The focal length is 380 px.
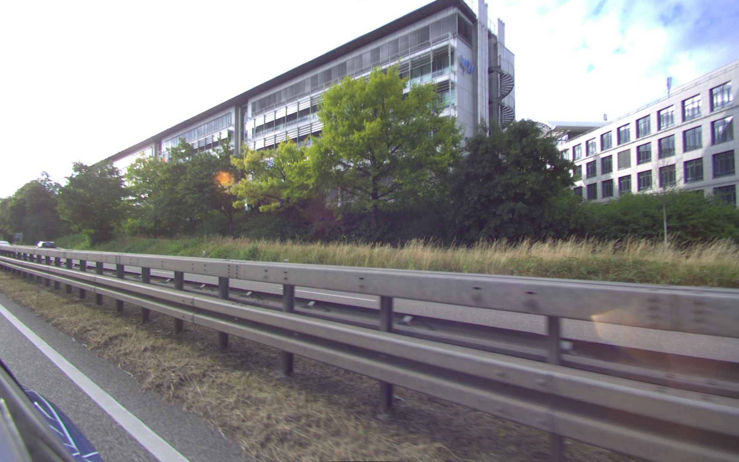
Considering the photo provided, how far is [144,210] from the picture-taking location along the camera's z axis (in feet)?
180

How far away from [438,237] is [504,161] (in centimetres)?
651

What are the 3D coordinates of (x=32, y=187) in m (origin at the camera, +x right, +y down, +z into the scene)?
(-61.66, -7.59, 71.57)

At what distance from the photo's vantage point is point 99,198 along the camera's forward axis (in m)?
50.5

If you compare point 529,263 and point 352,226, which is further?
point 352,226

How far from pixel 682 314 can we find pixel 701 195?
679 inches

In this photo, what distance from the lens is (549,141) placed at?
2228 centimetres

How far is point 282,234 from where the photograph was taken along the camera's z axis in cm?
3503

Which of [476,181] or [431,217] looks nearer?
[476,181]

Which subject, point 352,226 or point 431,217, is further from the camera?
point 352,226

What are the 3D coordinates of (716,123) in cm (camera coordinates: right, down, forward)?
(3688, -1085, 4017)

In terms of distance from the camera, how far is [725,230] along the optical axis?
18.9 m

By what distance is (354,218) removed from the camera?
2944 centimetres

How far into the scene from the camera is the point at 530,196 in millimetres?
21196

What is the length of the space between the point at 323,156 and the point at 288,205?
359 inches

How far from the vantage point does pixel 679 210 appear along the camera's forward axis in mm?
20443

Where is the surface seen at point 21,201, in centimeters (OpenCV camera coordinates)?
(-6721, -541, 7540)

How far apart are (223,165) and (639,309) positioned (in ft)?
124

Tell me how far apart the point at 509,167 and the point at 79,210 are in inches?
2048

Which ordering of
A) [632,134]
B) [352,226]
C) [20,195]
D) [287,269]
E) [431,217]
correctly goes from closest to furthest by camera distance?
[287,269], [431,217], [352,226], [632,134], [20,195]

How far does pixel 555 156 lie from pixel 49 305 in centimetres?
2319

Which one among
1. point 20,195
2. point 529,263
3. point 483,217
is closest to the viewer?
point 529,263

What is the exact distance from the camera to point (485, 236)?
73.9 ft
